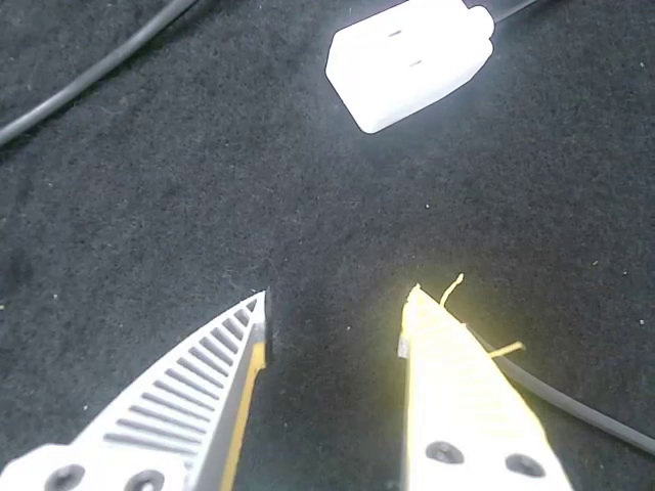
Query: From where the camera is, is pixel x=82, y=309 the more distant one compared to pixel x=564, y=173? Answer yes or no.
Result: no
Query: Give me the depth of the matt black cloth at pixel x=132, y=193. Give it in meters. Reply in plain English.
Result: By my estimate, the matt black cloth at pixel x=132, y=193 is 0.152 meters from the camera.
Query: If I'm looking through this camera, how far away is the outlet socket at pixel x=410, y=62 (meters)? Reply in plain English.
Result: The outlet socket at pixel x=410, y=62 sits 0.148 meters from the camera.
